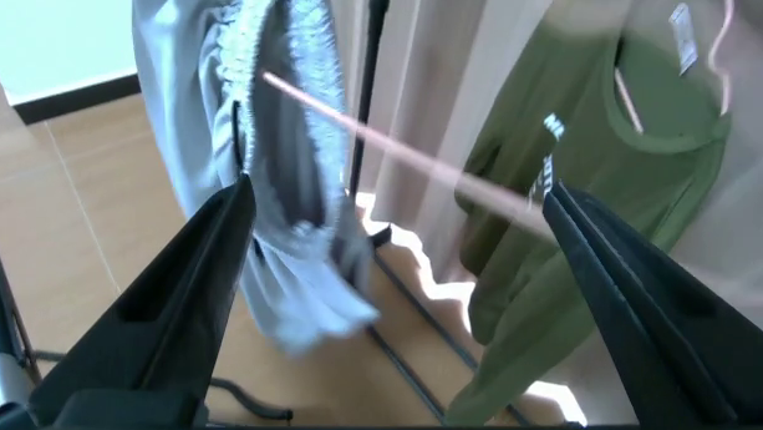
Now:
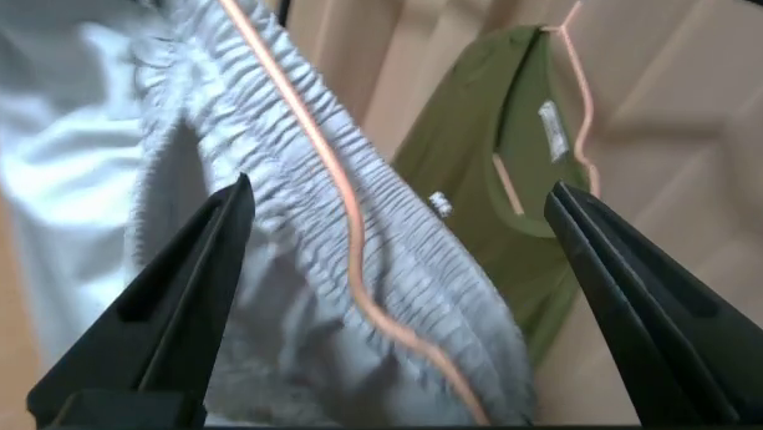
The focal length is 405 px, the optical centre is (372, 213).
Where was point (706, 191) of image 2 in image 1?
out of view
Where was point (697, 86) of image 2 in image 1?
out of view
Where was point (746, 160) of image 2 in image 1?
out of view
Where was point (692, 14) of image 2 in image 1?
out of view
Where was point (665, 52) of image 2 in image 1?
out of view
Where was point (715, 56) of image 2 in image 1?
out of view
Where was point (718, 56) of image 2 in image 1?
out of view
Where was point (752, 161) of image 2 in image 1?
out of view
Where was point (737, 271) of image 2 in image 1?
out of view
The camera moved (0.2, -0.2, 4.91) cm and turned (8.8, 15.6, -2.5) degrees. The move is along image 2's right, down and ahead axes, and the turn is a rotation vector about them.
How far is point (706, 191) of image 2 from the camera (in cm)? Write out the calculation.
Same point in image 1: out of view, so can't triangulate
Estimated depth ~ 48.4 cm
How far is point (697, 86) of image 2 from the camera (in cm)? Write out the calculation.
Same point in image 1: out of view, so can't triangulate
Estimated depth ~ 45.1 cm
